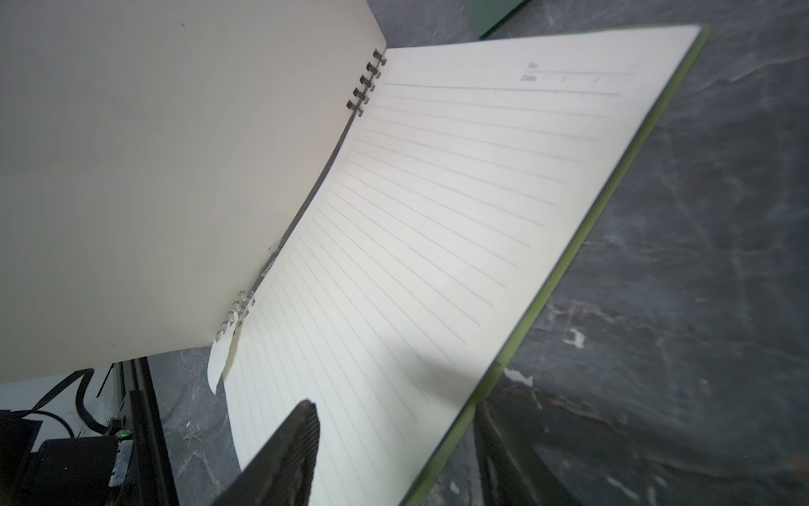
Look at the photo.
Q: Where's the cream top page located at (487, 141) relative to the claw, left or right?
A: right
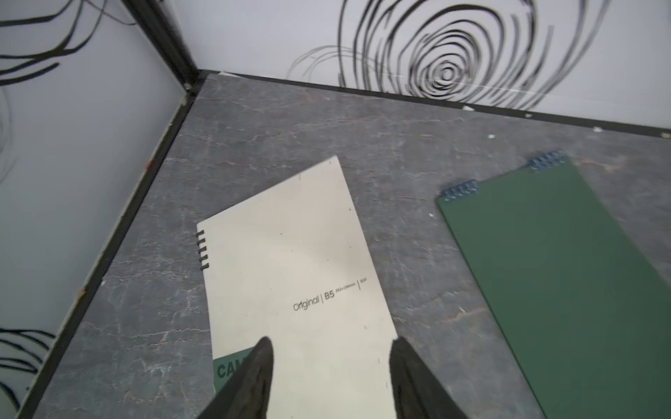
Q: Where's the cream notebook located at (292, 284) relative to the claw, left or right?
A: left
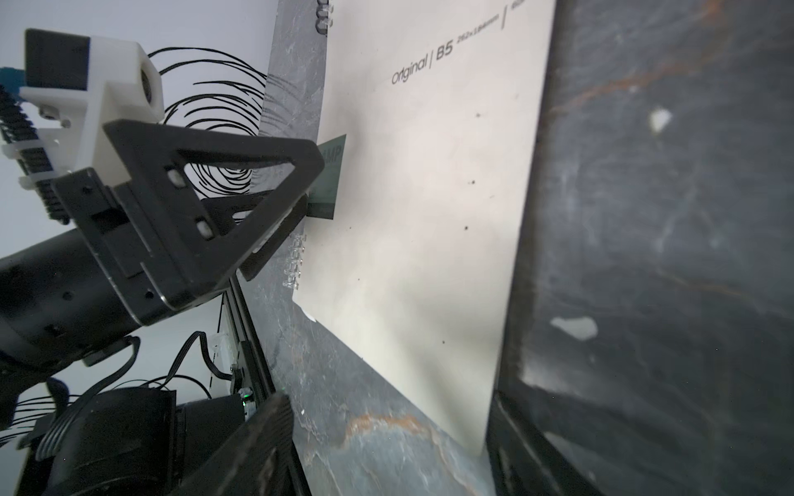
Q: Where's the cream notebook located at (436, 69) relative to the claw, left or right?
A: right
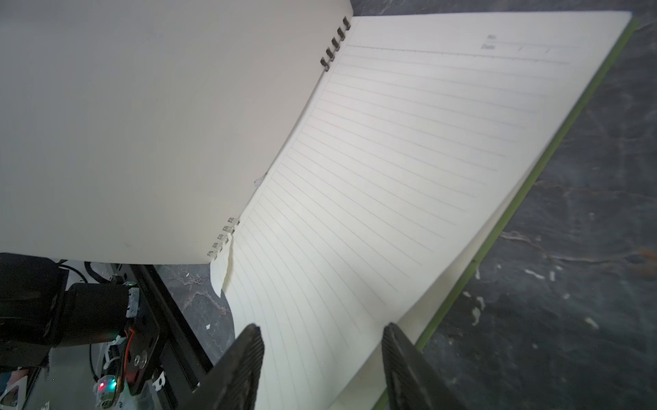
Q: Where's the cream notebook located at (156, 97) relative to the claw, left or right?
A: left
